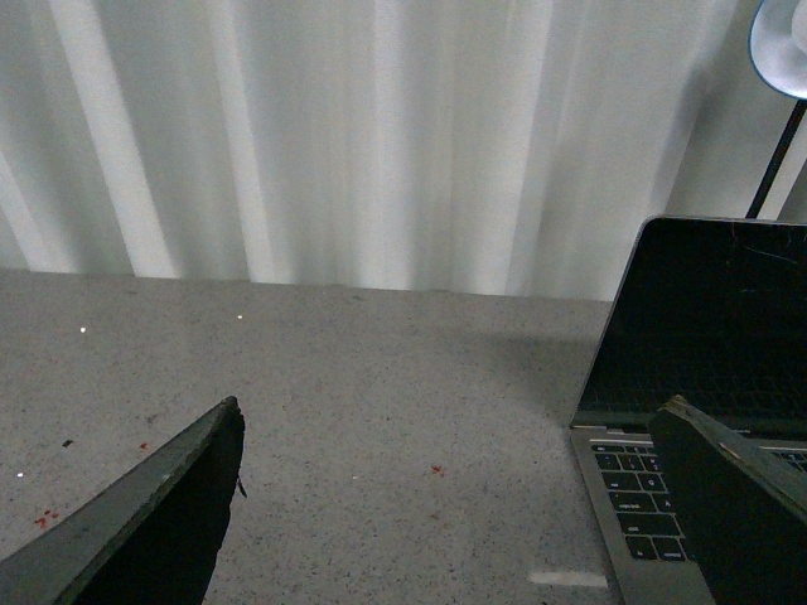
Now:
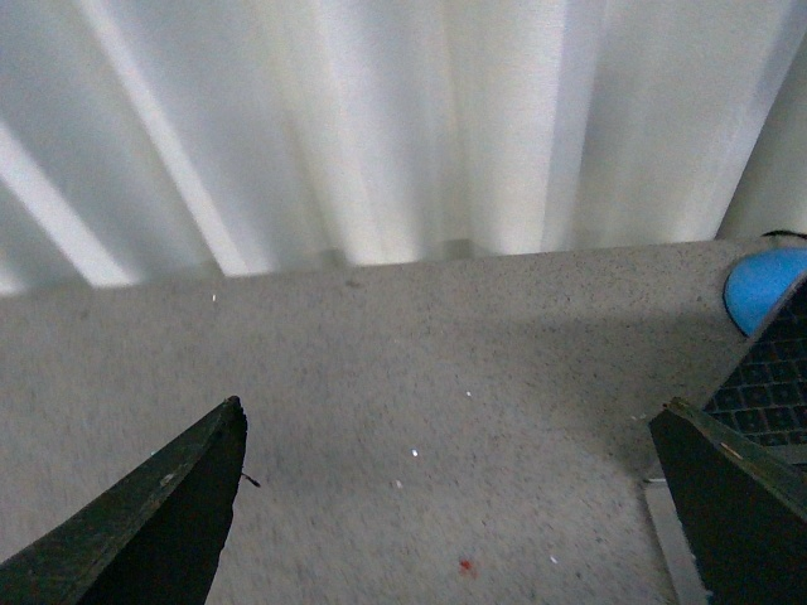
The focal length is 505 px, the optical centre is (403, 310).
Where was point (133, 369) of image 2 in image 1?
[174, 331]
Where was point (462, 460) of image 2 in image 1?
[437, 409]
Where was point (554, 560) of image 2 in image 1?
[502, 470]
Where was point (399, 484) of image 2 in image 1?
[387, 419]
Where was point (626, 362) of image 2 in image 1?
[562, 364]
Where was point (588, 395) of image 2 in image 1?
[533, 380]
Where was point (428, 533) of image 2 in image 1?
[408, 448]
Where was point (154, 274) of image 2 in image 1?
[194, 273]
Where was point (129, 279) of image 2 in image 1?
[174, 273]
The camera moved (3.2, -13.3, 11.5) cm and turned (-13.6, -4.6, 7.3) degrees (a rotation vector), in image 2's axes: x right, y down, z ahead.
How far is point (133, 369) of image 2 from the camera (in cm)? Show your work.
In image 1: (174, 331)
Lens distortion: small
With the camera's turn undone = (174, 331) rotated by (13.6, 4.6, -7.3) degrees = (216, 238)
Disparity in y = 238 - 369 = -131 px
Pixels from centre = 238 - 310 = -72 px
Depth = (focal length * move down - pixels from centre * move ahead) / disparity = (505 * (-13.3) - (-72) * 11.5) / (-131) = (-6716.5 - (-828)) / (-131) = -5888.5 / (-131) = 45.0 cm
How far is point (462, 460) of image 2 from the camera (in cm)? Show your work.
In image 1: (437, 409)
Lens distortion: small
With the camera's turn undone = (437, 409) rotated by (13.6, 4.6, -7.3) degrees = (482, 281)
Disparity in y = 281 - 460 = -179 px
Pixels from centre = 281 - 310 = -29 px
Depth = (focal length * move down - pixels from centre * move ahead) / disparity = (505 * (-13.3) - (-29) * 11.5) / (-179) = (-6716.5 - (-333.5)) / (-179) = -6383 / (-179) = 35.7 cm
